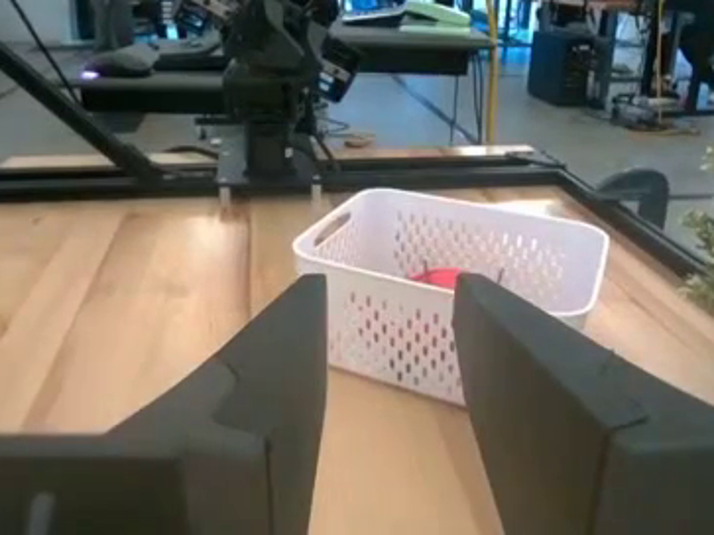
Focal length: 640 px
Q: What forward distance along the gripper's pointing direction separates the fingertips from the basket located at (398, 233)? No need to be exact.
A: around 39 centimetres
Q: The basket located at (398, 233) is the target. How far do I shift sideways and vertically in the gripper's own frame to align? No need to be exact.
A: 4 centimetres to the right, 17 centimetres down
